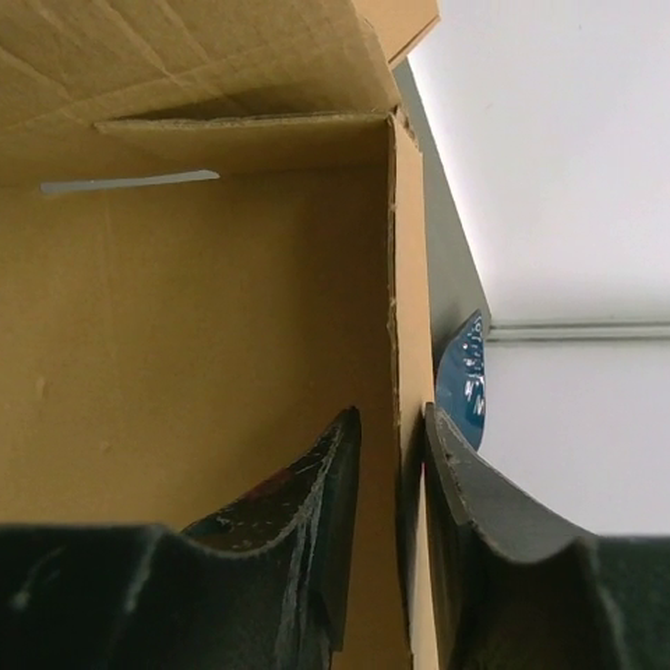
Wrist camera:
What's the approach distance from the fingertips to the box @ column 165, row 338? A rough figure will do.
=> Around 3 cm forward.
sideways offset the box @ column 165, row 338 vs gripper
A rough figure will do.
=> Looks like 7 cm to the left.
